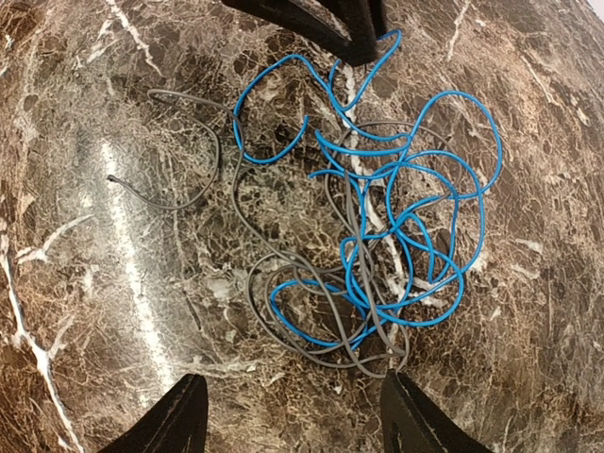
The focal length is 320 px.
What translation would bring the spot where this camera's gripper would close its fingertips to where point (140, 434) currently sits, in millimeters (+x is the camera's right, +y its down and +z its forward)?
(-35, -5, -36)

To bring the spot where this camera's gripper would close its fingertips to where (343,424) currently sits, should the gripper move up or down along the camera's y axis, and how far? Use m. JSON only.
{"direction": "down", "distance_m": 0.048}

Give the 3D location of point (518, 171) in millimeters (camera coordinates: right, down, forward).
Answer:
(139, -34, 164)

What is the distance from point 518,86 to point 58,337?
0.34 meters

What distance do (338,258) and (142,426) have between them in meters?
0.12

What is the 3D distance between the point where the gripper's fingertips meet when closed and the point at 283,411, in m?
0.07

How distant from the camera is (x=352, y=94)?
0.17 m

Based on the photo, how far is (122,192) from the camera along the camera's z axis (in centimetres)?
16.5

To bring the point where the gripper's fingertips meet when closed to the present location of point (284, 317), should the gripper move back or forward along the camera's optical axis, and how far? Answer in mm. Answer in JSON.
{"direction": "forward", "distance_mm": 59}

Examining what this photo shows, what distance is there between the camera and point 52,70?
0.18 meters

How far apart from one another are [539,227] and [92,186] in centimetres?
27.0

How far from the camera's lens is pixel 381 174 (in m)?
0.16

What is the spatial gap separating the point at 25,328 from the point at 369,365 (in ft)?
0.69

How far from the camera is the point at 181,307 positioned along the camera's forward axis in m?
0.15

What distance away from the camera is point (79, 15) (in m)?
0.19

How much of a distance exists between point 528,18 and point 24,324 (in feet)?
1.48

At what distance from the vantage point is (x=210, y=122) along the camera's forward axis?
0.17 m

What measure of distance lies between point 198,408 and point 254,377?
2.61 inches

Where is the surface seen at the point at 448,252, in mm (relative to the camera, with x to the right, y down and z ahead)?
(82, 13, 157)

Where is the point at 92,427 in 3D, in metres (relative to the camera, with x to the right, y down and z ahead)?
(-0.120, 0.119, 0.142)

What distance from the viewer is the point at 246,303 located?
155 mm

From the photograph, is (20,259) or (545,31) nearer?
(20,259)

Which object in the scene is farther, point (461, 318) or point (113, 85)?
point (113, 85)

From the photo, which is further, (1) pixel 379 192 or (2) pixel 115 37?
(2) pixel 115 37

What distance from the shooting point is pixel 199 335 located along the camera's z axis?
5.98 inches
